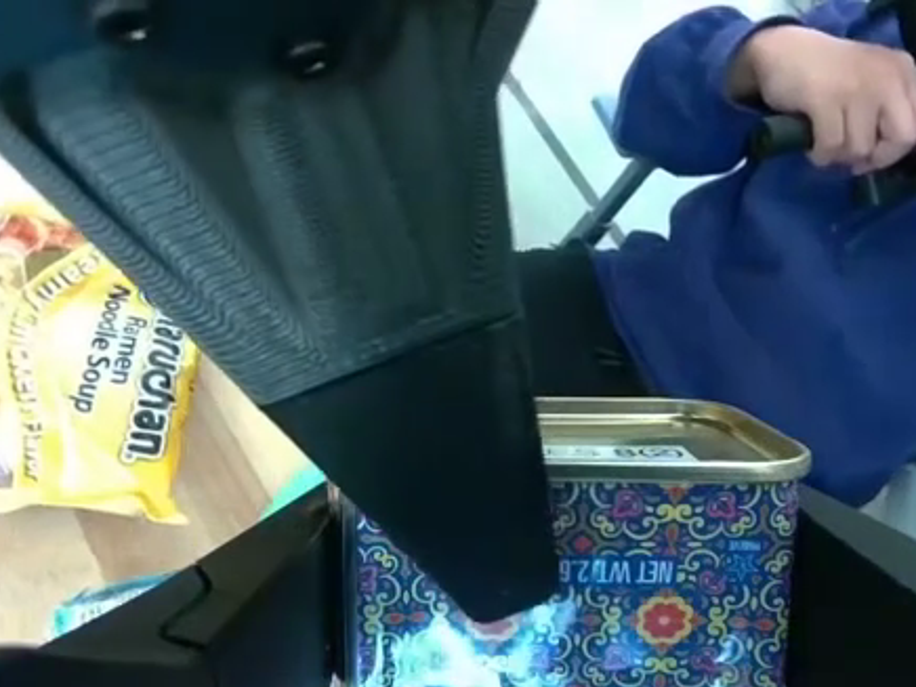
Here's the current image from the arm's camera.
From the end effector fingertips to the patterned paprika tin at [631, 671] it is 32 millimeters.
